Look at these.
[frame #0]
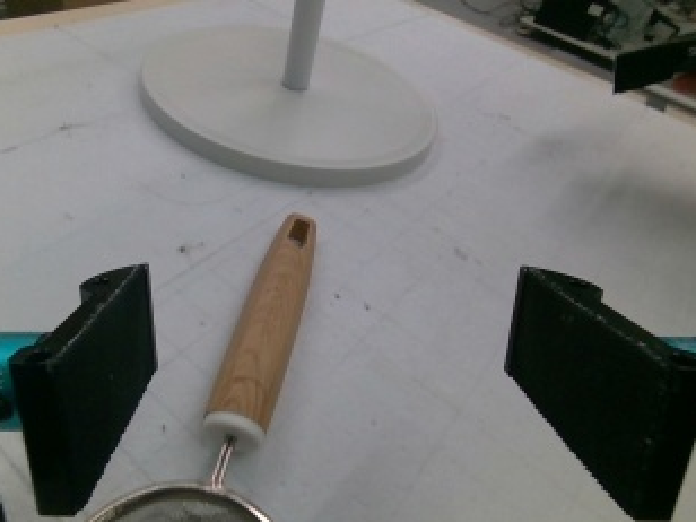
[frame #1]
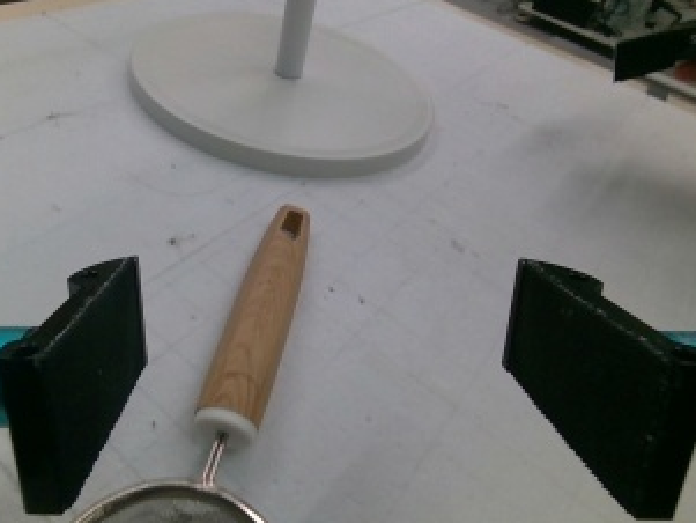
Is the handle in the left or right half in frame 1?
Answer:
Left
